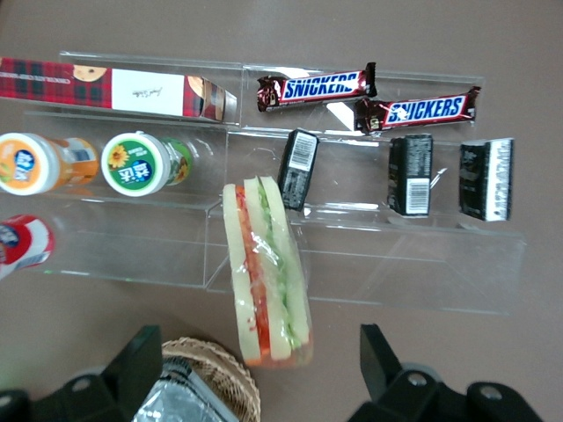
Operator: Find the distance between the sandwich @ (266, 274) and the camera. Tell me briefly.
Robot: The estimated depth of the sandwich @ (266, 274) from the camera is 0.244 m.
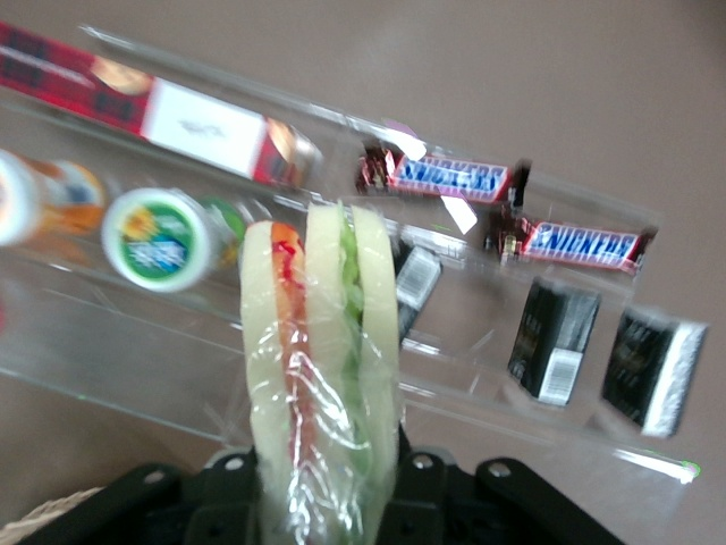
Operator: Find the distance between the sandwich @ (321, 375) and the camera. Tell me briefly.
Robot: The estimated depth of the sandwich @ (321, 375) from the camera is 0.121 m.
